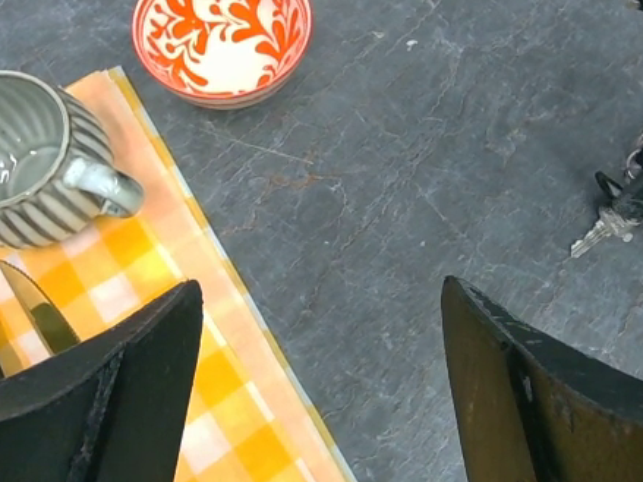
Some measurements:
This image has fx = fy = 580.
- At what distance from the camera does point 292,12 appear in cm? Round it. Leave out the unit.
= 38
- What's the depth of the red bowl located at 223,24 in this frame in cm? Round it. Leave out the unit.
= 40
- Pick the nearer of the checked cloth located at 230,408 and point 535,142.
= checked cloth located at 230,408
- I need to know if point 428,9 is closer than 90 centimeters to the camera. Reply YES or NO.
= YES
